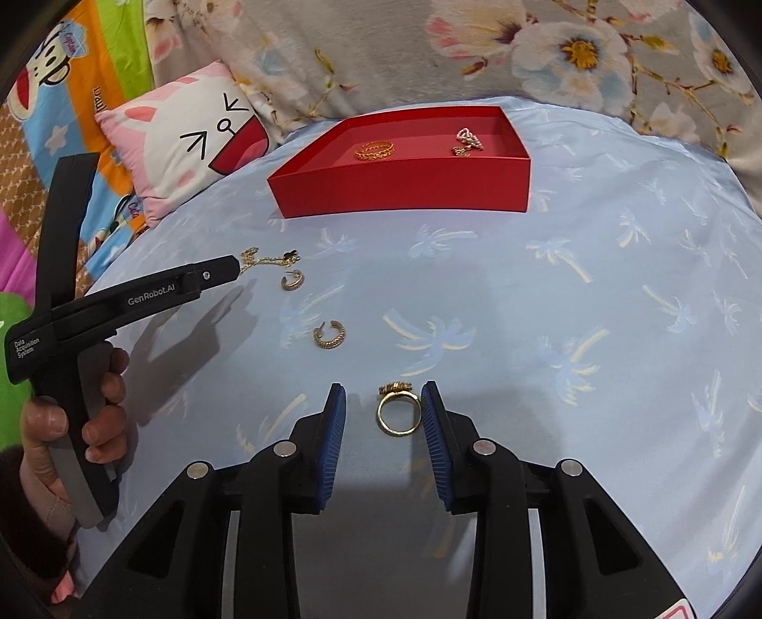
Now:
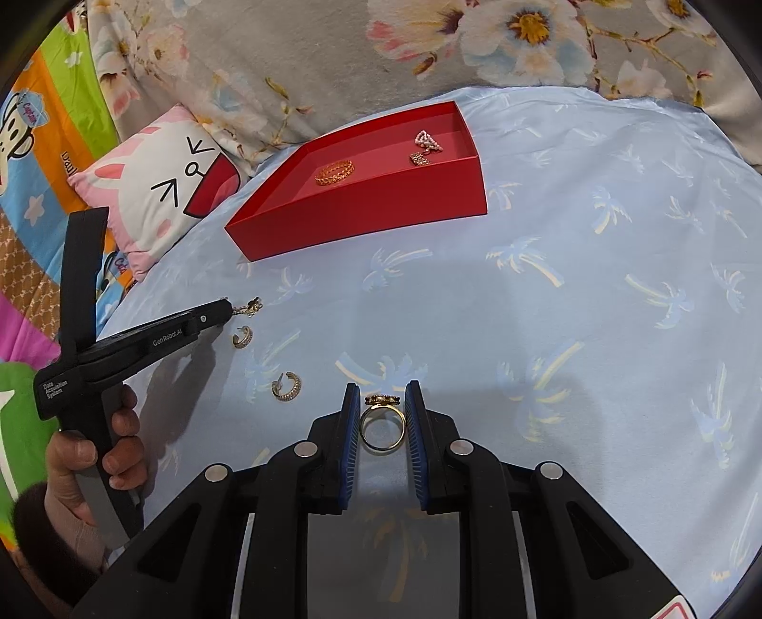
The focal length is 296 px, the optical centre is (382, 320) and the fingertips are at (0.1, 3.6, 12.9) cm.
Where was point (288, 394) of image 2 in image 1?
[331, 342]
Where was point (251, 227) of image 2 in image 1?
[291, 184]
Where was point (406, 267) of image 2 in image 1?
[453, 243]
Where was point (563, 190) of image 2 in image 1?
[593, 205]
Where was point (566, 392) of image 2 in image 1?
[596, 368]
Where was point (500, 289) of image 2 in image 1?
[538, 276]
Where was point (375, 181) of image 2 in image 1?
[421, 161]
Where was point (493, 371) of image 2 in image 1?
[533, 342]
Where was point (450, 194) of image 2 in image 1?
[494, 188]
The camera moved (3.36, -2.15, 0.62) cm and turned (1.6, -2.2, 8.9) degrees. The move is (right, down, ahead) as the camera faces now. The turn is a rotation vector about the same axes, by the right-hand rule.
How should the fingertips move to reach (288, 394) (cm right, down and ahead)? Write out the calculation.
Same point in image 1: (331, 342)
Lens distortion: too large to triangulate
Estimated depth ≈ 15.8 cm
Right of the camera ≈ -5.4 cm
Down from the camera ≈ 4.2 cm
From the fingertips = (right, down, depth) − fingertips = (-5.4, 4.2, 15.8) − (0.1, 3.6, 12.9) = (-5.5, 0.6, 2.9) cm
Between the fingers? no
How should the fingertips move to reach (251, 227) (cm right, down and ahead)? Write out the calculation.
Same point in image 1: (291, 184)
Lens distortion: too large to triangulate
Estimated depth ≈ 25.1 cm
Right of the camera ≈ -12.5 cm
Down from the camera ≈ -8.9 cm
From the fingertips = (right, down, depth) − fingertips = (-12.5, -8.9, 25.1) − (0.1, 3.6, 12.9) = (-12.6, -12.5, 12.2) cm
Between the fingers? no
